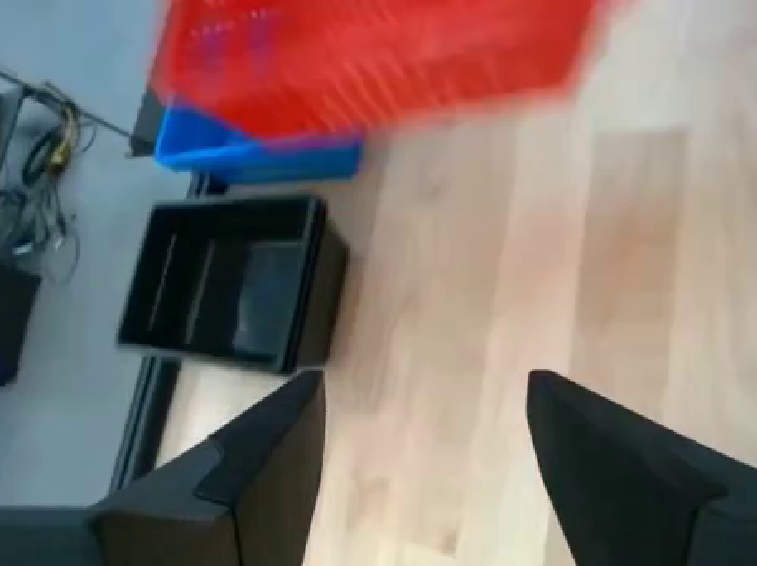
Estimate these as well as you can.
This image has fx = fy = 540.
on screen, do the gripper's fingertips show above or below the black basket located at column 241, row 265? below
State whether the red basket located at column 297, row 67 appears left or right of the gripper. left
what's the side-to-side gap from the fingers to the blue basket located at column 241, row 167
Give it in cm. left: 11.2 cm
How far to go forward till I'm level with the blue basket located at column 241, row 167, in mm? 301 mm
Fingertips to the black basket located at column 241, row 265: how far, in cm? 33.6 cm
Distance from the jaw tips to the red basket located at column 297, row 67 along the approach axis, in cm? 9.1 cm
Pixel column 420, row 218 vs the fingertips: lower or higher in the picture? higher
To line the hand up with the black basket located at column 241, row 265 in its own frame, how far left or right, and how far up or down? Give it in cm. left: 12.1 cm, down: 6.1 cm
